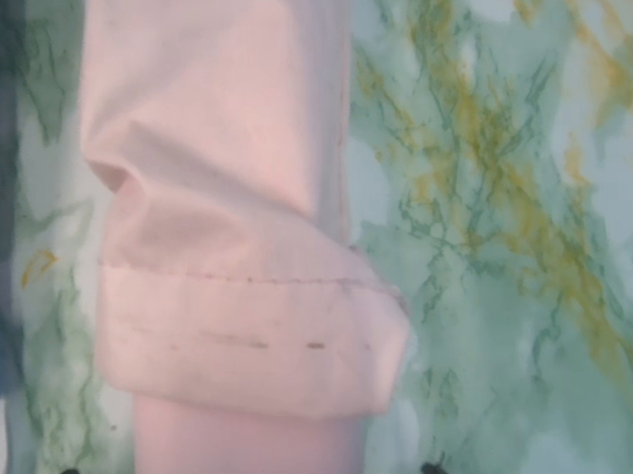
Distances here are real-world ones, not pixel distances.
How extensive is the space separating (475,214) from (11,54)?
5.84 inches

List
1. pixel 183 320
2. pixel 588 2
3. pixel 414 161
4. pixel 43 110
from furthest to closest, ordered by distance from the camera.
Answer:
pixel 588 2 > pixel 414 161 > pixel 43 110 > pixel 183 320

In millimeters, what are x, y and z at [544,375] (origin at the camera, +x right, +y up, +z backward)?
(67, -40, -134)

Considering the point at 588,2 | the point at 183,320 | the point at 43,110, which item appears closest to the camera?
the point at 183,320

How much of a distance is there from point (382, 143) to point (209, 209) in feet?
0.253

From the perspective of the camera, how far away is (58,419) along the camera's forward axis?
0.095 m

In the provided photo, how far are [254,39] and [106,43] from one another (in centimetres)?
2.9

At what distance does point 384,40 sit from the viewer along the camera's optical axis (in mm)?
139

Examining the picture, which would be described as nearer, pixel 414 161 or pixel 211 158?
pixel 211 158

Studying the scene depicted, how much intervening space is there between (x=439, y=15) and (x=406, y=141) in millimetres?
42

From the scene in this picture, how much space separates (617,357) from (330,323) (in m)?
0.113

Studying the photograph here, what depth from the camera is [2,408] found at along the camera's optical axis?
92 millimetres

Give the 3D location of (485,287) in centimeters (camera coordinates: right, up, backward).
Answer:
(5.0, -1.5, -13.4)

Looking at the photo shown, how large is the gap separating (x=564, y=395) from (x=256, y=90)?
125mm

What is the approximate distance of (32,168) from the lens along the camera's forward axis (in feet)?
0.340

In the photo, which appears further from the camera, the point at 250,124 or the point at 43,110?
the point at 43,110

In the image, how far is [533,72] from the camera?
0.493 feet

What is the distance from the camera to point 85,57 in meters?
0.076

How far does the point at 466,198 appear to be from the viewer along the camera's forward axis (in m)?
0.137

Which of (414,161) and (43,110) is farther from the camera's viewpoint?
(414,161)

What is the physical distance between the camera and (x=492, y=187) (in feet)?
0.459

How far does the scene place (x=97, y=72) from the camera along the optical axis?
0.074 metres

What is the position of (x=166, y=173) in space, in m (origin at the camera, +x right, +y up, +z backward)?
(-0.028, 0.011, -0.071)
